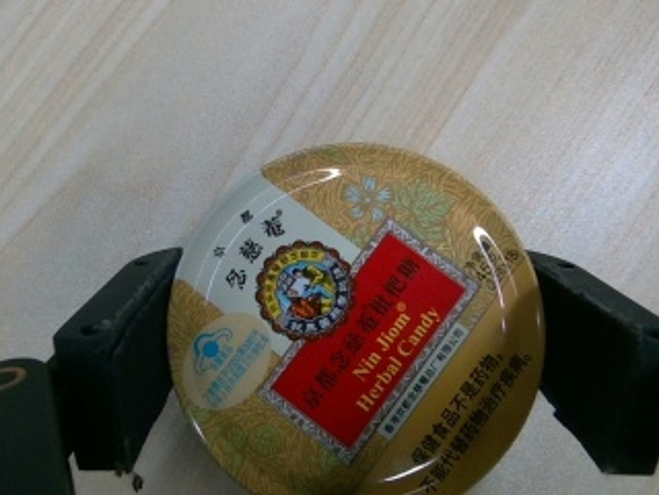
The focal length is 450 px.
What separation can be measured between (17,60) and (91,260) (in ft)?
0.18

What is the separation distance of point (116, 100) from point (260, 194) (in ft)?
0.19

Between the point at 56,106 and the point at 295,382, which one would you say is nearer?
the point at 295,382

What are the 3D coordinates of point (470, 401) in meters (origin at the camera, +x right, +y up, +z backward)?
(0.026, -0.028, -0.082)

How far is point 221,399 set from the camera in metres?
0.08

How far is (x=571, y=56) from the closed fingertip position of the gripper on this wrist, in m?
0.08

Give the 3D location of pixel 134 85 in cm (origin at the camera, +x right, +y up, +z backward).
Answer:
(-4.9, 4.1, -10.9)

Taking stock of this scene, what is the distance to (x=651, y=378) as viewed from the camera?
2.58 inches

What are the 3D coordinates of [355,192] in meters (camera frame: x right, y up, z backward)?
(0.005, 0.010, -0.085)

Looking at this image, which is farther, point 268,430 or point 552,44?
point 552,44

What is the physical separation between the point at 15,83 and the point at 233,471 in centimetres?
10.7

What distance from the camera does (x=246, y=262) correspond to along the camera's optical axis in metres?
0.08

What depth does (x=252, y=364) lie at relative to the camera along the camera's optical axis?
3.20 inches

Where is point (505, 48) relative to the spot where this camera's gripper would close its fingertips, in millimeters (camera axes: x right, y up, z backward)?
(39, 56, 0)

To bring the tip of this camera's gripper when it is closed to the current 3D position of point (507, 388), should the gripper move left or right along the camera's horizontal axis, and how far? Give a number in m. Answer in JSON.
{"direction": "right", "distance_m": 0.028}

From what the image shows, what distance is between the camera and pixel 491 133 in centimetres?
11.1

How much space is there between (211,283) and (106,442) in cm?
2.9

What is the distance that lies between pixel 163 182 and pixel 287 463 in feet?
0.23

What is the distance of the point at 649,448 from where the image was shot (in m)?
0.07

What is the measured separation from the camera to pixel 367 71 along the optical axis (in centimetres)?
11.1

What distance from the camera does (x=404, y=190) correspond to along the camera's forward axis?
3.35 inches

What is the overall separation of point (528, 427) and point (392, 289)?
0.05 metres

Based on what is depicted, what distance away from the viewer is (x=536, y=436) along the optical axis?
10.5 centimetres

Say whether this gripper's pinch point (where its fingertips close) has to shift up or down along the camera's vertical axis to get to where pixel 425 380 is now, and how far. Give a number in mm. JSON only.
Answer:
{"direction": "down", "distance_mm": 18}

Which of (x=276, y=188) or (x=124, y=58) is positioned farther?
(x=124, y=58)
